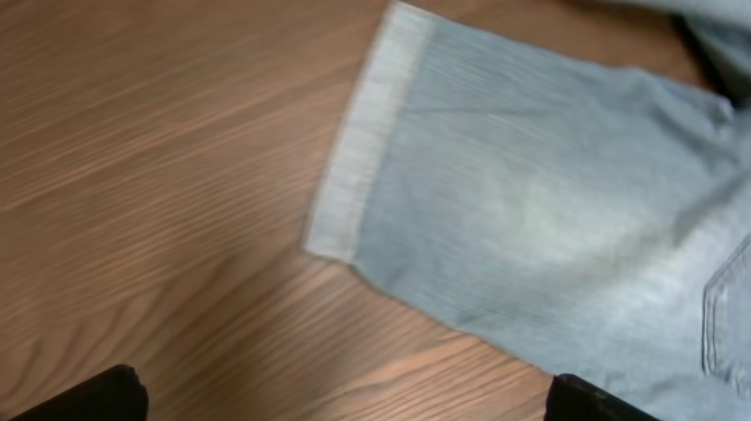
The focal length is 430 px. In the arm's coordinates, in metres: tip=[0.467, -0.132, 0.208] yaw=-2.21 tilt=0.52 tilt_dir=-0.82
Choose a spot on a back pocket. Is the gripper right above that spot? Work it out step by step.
Back pocket: at (734, 291)
Going straight down, the gripper lands at: (311, 301)
Offset right in the picture ≈ 0.344 m
Offset up in the picture ≈ 0.009 m
Picture right, in the arm's axes = (cos(yaw), sin(yaw)) = (cos(-2.21), sin(-2.21)) = (-0.597, -0.803)
Picture up, in the arm's axes = (-sin(yaw), cos(yaw)) = (0.803, -0.597)
Move = offset right × picture right + offset up × picture up = 0.344 × (-0.597, -0.803) + 0.009 × (0.803, -0.597) = (-0.198, -0.282) m
New position = tip + move = (0.467, -0.132) + (-0.198, -0.282) = (0.269, -0.414) m
Length of the move = √((-0.198)² + (-0.282)²) = 0.345 m
Lined up (within 0.02 m)? 0.345 ≥ 0.02, so no
